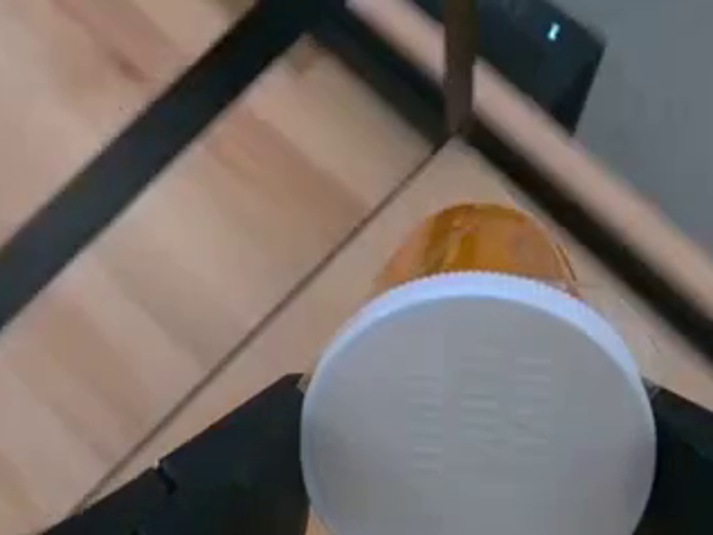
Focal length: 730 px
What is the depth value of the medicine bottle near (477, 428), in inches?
That's 3.5 inches.
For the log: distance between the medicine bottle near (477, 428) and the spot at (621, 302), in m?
Straight line: 0.172 metres.
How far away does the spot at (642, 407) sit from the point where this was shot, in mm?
Approximately 85 millimetres.
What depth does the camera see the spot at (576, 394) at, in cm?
Its depth is about 8.6 centimetres.
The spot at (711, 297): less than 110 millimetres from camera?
No.
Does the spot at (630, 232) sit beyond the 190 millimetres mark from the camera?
Yes.
